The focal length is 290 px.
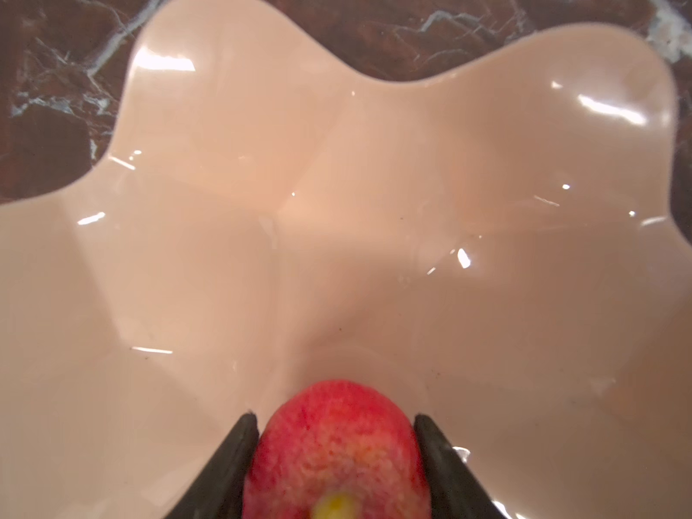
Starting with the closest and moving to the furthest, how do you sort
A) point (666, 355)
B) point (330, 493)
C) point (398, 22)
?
point (330, 493) < point (666, 355) < point (398, 22)

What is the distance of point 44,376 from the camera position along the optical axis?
0.08 meters

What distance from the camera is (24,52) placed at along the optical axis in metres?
0.13

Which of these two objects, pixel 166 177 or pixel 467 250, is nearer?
pixel 166 177

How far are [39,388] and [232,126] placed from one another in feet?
0.29

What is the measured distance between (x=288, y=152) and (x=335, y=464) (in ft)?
0.26

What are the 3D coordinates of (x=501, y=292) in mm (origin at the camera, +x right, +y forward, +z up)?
(54, 105, -11)

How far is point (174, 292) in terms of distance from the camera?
9.7 cm

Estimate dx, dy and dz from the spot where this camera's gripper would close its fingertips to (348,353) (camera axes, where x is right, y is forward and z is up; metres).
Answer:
(0.007, 0.024, 0.016)

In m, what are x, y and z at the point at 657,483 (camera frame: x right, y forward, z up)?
(0.094, 0.093, -0.063)

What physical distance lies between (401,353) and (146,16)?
18.9cm

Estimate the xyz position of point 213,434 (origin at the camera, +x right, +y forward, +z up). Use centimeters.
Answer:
(-5.2, 11.1, -6.4)

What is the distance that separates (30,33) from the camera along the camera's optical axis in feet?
0.44

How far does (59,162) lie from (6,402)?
0.340 ft

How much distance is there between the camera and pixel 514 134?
0.08 m

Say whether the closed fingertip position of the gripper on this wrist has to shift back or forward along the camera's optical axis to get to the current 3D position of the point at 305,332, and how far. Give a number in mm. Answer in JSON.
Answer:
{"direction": "forward", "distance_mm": 22}

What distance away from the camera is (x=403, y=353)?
11.8cm

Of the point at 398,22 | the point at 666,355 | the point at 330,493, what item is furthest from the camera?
the point at 398,22

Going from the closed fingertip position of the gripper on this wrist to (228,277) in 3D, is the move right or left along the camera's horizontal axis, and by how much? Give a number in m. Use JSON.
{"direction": "left", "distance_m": 0.037}

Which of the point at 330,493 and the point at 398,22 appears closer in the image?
the point at 330,493

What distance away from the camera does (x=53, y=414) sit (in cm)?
8.2

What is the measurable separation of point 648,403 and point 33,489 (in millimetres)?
182

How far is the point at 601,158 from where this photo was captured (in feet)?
0.26

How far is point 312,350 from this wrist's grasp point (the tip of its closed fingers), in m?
0.03

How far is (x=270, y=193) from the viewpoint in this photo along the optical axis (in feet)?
0.31

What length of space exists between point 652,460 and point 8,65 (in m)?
0.29

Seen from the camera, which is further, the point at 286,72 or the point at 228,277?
the point at 228,277
